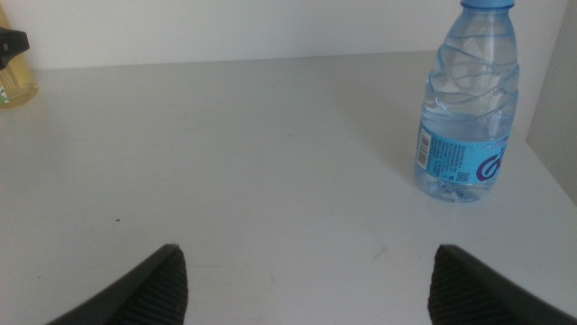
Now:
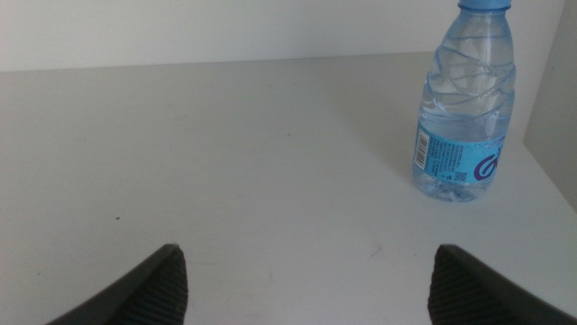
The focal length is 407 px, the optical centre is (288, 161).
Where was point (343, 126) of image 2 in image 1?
[344, 127]
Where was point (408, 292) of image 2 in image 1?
[411, 294]
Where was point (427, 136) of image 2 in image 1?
[429, 136]
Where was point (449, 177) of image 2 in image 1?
[451, 177]
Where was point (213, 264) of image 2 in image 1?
[213, 266]
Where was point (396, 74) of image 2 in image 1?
[397, 74]
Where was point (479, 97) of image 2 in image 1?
[481, 97]
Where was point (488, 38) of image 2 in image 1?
[491, 37]
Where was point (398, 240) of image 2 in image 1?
[400, 241]
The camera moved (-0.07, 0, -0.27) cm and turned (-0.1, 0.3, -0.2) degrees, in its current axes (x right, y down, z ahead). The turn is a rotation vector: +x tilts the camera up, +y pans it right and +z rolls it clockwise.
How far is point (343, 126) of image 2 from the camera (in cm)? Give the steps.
Match in image 1: (344, 127)
Lens distortion: small
Without the rotation = (344, 127) rotated by (0.1, -0.3, 0.2) degrees = (342, 127)
Disparity in x = 342 − 343 = -1 px, too small to triangulate
Estimated depth ≈ 45.1 cm
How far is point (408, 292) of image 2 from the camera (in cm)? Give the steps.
Match in image 1: (411, 294)
Lens distortion: small
Without the rotation = (411, 294) rotated by (0.1, -0.3, 0.2) degrees = (408, 293)
Disparity in y = 293 − 292 = 1 px, too small to triangulate
Estimated depth ≈ 27.4 cm
